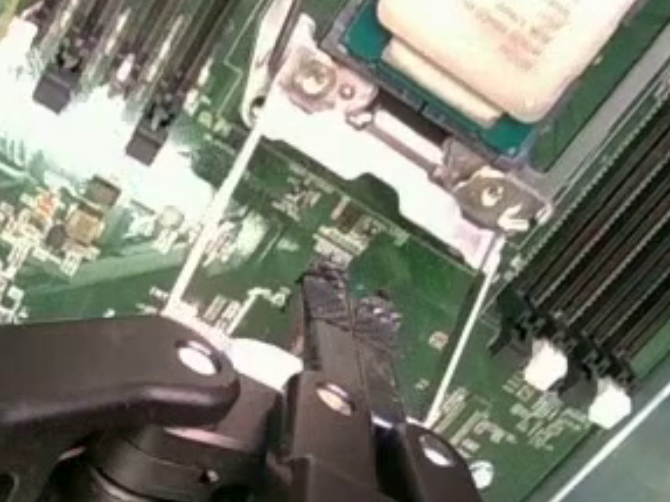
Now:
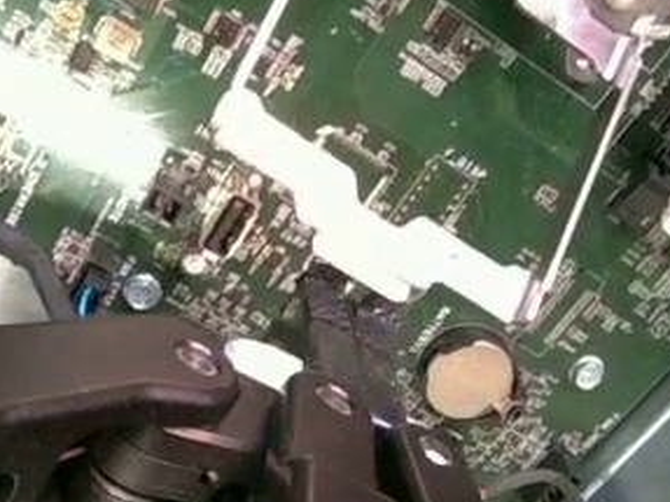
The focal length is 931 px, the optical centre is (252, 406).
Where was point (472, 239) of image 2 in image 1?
hidden
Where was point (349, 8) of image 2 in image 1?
[271, 201]
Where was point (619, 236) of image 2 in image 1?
[501, 370]
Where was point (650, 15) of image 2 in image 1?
[513, 209]
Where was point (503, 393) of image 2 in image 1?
hidden
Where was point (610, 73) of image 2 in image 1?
[477, 263]
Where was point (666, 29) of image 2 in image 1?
[525, 222]
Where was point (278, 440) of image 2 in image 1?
on the gripper
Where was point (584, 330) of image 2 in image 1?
[476, 441]
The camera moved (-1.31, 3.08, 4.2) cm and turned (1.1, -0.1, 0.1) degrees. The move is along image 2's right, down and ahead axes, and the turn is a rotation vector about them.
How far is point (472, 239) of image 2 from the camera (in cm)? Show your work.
Match in image 1: hidden, so can't triangulate
Estimated depth ~ 19.3 cm
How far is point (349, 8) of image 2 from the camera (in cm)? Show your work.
Match in image 1: (271, 201)
Lens distortion: small
Corrected for the turn = (271, 201) rotated by (-1.1, 0.1, -0.1) degrees = (272, 220)
Shift in y = 220 - 8 = 212 px
Pixels from centre = 220 - 406 = -186 px
Depth = (focal length * move down - pixels from centre * move ahead) / shift = (931 * 3.08 - (-186) * 4.2) / 212 = (2867.48 - (-781.2)) / 212 = 3648.68 / 212 = 17.2 cm
